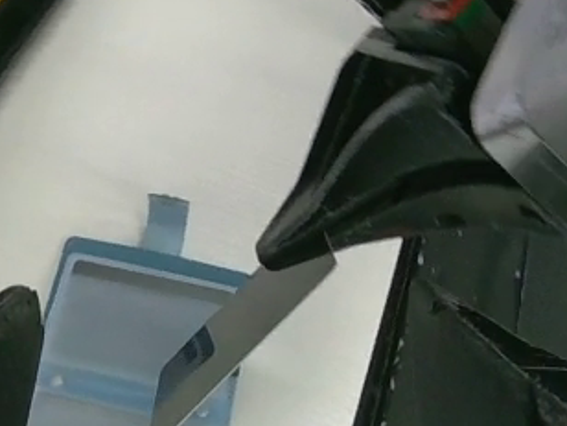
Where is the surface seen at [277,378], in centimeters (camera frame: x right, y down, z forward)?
(-0.4, 8.5, 37.2)

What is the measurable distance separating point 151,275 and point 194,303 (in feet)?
0.088

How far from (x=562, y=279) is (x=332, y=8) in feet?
0.767

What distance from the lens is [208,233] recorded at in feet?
1.319

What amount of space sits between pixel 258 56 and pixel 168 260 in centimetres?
16.2

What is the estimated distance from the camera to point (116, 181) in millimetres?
404

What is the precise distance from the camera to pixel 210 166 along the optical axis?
42.3 cm

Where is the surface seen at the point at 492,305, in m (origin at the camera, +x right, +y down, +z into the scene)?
(0.117, 0.052, 0.420)

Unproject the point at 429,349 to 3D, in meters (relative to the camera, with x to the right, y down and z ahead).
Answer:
(0.027, 0.025, 0.135)

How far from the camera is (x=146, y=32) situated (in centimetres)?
46.0

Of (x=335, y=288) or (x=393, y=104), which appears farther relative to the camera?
(x=335, y=288)

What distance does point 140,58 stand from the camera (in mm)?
449

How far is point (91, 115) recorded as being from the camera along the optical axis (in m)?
0.421

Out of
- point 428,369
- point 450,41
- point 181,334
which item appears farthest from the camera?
point 181,334

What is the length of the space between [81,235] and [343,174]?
0.214m

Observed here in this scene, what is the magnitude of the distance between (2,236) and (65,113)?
0.087 m

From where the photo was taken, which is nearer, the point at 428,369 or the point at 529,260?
the point at 428,369

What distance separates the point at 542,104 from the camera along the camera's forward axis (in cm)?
10.7

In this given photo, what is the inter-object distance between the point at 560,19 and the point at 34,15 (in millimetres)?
358

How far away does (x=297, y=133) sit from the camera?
449 mm

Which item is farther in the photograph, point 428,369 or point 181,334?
point 181,334

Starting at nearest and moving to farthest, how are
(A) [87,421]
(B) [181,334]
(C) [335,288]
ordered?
(A) [87,421] → (B) [181,334] → (C) [335,288]

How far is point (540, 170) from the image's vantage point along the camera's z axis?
0.377 ft
